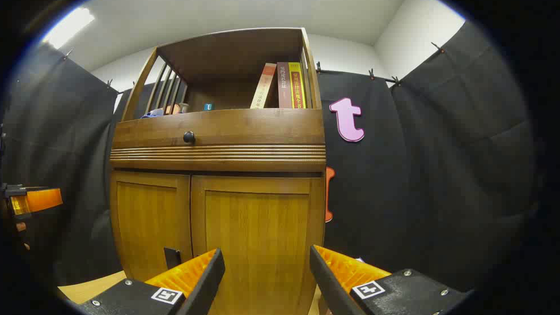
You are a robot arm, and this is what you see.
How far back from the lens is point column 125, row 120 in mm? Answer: 399 mm
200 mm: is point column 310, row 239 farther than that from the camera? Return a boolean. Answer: True
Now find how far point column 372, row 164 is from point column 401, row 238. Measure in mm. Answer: 561 mm
